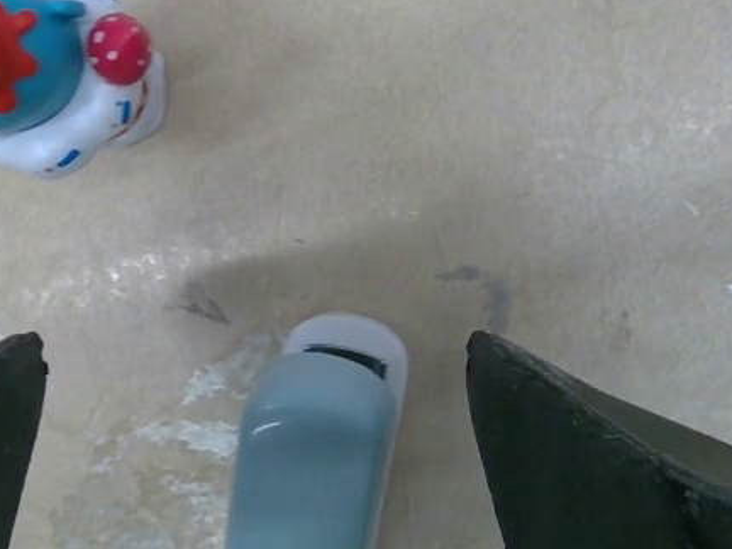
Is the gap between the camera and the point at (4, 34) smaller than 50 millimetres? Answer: no
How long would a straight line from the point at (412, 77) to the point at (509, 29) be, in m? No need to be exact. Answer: Around 0.02 metres.
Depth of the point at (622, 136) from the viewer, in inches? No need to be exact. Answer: Maybe 7 inches.
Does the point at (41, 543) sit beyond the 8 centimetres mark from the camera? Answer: yes
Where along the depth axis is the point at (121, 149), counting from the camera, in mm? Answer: I'd estimate 183 millimetres.
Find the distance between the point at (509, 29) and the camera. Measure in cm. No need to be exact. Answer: It's roughly 17 centimetres from the lens.
